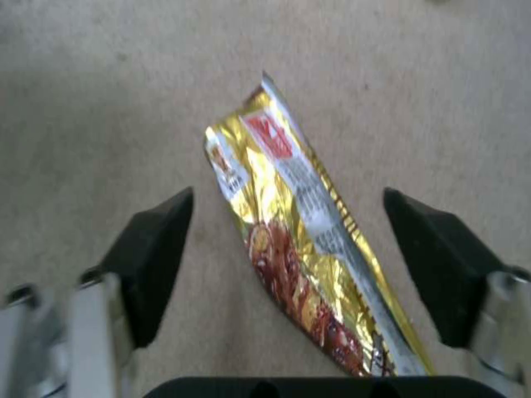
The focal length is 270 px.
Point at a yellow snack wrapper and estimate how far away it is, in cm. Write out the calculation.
Position in the image: (310, 244)
Edges: (258, 274), (353, 219)
Apparent span = √((353 − 258)² + (274 − 219)²) = 110 px
Real span ≈ 6.1 cm
Depth = focal length × real span / apparent span = 270 × 6.1 / 110 = 15.0 cm
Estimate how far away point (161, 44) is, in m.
0.183
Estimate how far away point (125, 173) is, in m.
0.168
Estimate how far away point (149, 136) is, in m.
0.175
